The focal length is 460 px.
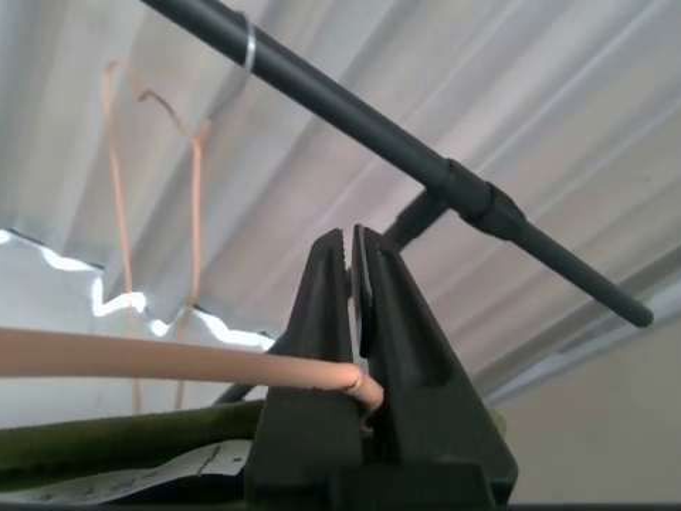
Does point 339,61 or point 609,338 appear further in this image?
point 609,338

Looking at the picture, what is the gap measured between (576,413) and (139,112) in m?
1.291

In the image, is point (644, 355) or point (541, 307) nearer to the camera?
point (644, 355)

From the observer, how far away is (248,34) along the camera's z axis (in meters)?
0.284

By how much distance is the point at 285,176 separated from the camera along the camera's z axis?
1.118m

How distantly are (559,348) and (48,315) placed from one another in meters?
1.494

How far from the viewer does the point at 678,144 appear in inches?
42.57

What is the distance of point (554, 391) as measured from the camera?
1.271 m

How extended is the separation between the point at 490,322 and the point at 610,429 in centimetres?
46.9

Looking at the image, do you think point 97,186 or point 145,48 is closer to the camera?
point 145,48

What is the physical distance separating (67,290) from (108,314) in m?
0.132

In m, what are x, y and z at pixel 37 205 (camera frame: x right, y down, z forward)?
(-0.825, -0.138, 1.196)

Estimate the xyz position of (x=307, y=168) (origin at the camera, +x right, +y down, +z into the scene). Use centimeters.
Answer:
(-8.3, -21.2, 112.1)

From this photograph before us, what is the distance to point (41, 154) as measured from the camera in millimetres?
1093

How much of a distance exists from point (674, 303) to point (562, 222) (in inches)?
13.20

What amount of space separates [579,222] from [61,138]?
52.14 inches

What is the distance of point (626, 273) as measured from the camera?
1.324m

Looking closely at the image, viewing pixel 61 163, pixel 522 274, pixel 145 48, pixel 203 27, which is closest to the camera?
pixel 203 27

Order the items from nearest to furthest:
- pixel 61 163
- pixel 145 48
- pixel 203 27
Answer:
1. pixel 203 27
2. pixel 145 48
3. pixel 61 163

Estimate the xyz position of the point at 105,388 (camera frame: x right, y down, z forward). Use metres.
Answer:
(-0.618, 0.349, 1.167)

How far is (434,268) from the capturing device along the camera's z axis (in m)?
1.351

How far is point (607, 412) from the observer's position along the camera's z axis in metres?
1.147

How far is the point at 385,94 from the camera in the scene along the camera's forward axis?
3.293 feet
